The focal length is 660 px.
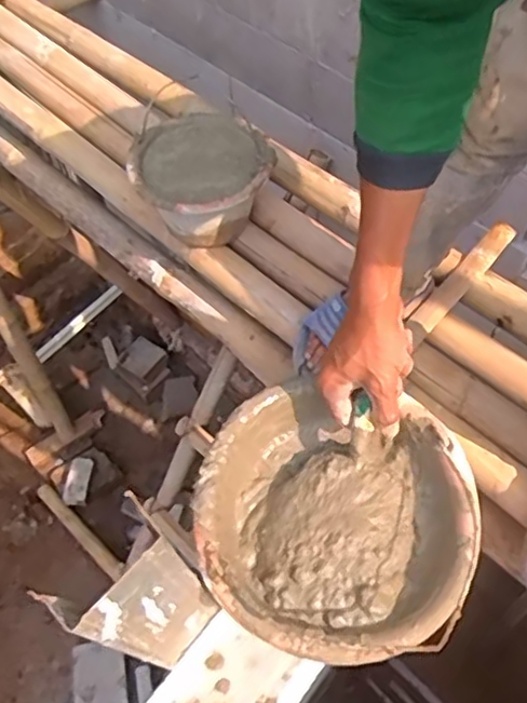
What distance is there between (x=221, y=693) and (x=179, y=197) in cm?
73.4

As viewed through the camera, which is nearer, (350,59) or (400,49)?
(400,49)

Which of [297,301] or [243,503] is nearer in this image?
[243,503]

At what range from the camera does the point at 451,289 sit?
111.3 cm

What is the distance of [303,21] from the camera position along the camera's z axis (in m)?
1.35

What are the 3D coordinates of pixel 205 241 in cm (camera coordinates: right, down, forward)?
(-10.6, -20.6, 120.0)

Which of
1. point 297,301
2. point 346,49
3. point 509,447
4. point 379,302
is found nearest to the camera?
point 379,302

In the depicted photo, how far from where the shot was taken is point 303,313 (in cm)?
116.7

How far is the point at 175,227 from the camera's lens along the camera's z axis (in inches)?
46.05

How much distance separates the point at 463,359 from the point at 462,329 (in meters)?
0.05

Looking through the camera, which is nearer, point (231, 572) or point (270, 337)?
point (231, 572)

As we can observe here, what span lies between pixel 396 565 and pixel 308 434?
156mm

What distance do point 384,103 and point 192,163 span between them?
757 mm

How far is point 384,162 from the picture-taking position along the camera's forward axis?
1.673 feet

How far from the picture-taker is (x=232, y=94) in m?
1.72

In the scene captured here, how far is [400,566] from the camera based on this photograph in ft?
2.04

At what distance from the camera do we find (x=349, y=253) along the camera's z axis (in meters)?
1.20

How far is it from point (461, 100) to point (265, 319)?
2.419 ft

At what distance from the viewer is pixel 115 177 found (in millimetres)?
1401

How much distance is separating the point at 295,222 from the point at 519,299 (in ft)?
1.45

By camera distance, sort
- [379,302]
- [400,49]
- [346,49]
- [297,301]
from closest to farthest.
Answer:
[400,49], [379,302], [297,301], [346,49]

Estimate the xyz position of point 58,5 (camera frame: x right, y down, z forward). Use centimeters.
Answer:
(-60.7, -102.3, 186.0)

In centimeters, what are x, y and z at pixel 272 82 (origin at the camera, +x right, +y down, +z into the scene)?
(2.2, -68.9, 160.8)
